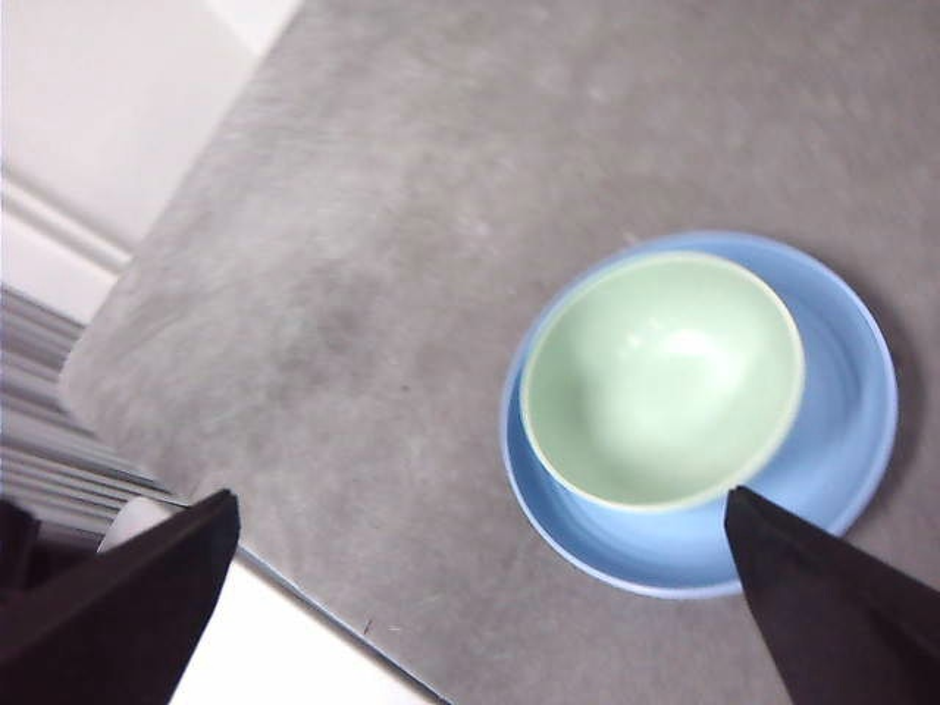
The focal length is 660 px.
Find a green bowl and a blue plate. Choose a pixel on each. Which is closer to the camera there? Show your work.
Green bowl: at (664, 373), depth ≈ 37.8 cm
Blue plate: at (824, 473), depth ≈ 31.7 cm
Depths: 31.7 < 37.8
Closer to the camera: blue plate
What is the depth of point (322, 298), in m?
0.56
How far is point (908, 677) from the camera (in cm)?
7.7
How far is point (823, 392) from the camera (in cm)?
33.2
